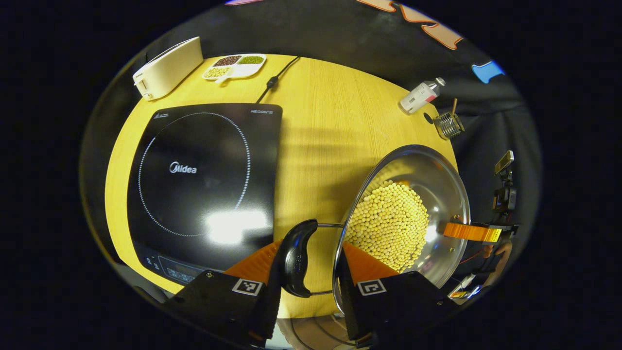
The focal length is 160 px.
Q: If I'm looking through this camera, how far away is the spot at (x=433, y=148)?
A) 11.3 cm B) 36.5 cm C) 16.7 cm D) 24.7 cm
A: B
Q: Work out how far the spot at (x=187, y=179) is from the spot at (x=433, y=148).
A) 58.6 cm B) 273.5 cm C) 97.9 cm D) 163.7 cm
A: A
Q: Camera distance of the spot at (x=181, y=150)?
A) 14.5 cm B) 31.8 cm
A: A
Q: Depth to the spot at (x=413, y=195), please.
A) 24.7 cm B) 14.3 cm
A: A
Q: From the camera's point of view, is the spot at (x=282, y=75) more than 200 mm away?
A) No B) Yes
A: B
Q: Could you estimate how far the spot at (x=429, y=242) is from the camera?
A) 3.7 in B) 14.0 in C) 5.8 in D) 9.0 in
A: D
